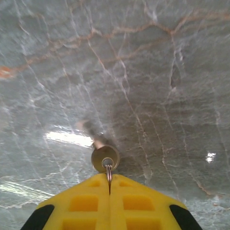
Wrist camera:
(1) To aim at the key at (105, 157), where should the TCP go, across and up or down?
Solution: Left: 0.4 centimetres and up: 0.9 centimetres.
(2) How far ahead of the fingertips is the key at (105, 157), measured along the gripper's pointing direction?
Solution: Approximately 1.0 centimetres.
